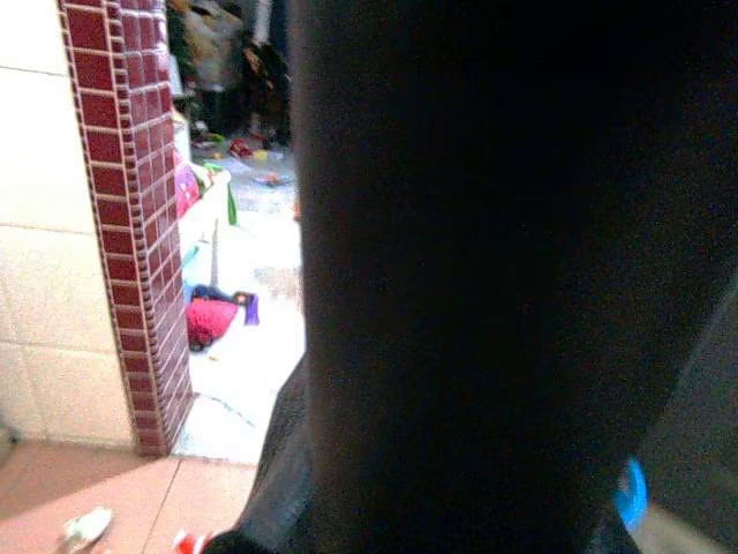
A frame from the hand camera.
I want to know how far the spot at pixel (102, 435) is from the spot at pixel (512, 342). In m, please.
1.135
I want to know how far the spot at pixel (520, 372) is from the spot at pixel (149, 74). In m, please.
0.802
I want to know how far the spot at pixel (190, 209) is from the spot at pixel (159, 361). In m, please.
0.397
Note to self: check how much farther the spot at pixel (149, 74) is from the camera than the spot at pixel (512, 342). In m, please.
0.652
Please determine whether the spot at pixel (520, 372) is closer to the camera than the spot at pixel (190, 209). Answer yes or no.
Yes.
